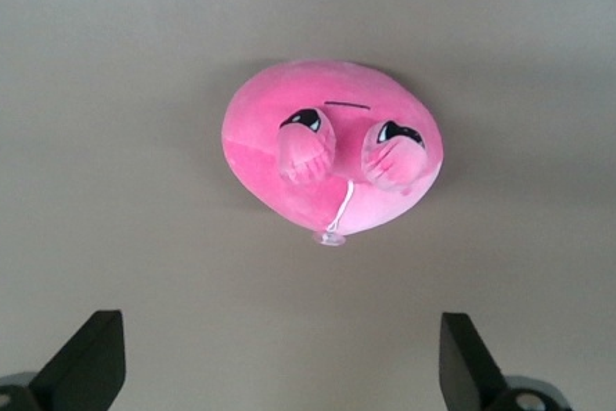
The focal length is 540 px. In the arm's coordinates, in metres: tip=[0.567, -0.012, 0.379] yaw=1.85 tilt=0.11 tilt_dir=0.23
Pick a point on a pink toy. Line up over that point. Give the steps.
Pink toy: pixel (328, 141)
Where the gripper would land: (302, 177)
Offset right in the picture ≈ 0.018 m
Offset up in the picture ≈ 0.020 m
Picture right, in the arm's axes = (cos(yaw), sin(yaw)) = (cos(1.85), sin(1.85)) = (-0.276, 0.961)
Picture up, in the arm's axes = (-sin(yaw), cos(yaw)) = (-0.961, -0.276)
Move = offset right * picture right + offset up * picture up = 0.018 * (-0.276, 0.961) + 0.020 * (-0.961, -0.276) = (-0.024, 0.012) m
Goal = tip + move = (0.567, -0.012) + (-0.024, 0.012) = (0.543, 0.000) m
Distance to move = sqrt((-0.024)^2 + 0.012^2) = 0.027 m
Already lined up (within 0.02 m)? 0.027 >= 0.02, so no
